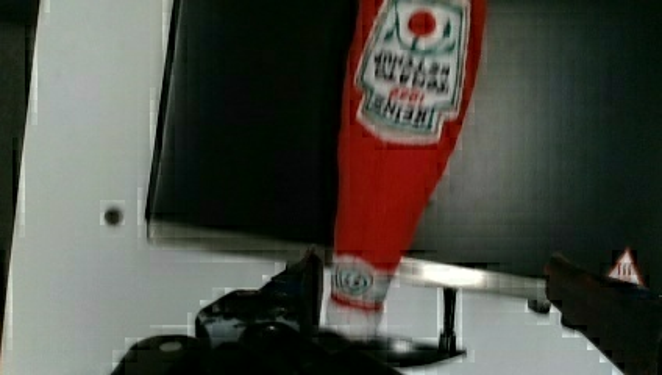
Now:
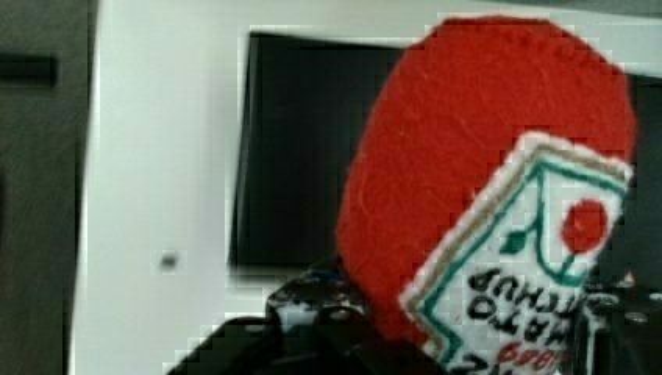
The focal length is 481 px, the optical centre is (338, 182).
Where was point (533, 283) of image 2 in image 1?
moved
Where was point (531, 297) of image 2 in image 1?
moved
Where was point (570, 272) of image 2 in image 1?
moved
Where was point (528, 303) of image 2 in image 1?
moved
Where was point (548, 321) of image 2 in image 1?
moved
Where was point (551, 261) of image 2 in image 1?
moved
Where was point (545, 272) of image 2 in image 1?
moved
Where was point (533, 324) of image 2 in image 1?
moved
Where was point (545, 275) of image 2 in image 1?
moved
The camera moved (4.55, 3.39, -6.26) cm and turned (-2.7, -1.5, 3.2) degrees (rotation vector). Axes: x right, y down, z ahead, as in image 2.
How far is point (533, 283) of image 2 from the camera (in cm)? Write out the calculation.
Match in image 1: it moved, so can't triangulate
Estimated depth ≈ 11.8 cm
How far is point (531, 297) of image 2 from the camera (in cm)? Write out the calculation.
Match in image 1: it moved, so can't triangulate
Estimated depth ≈ 11.9 cm
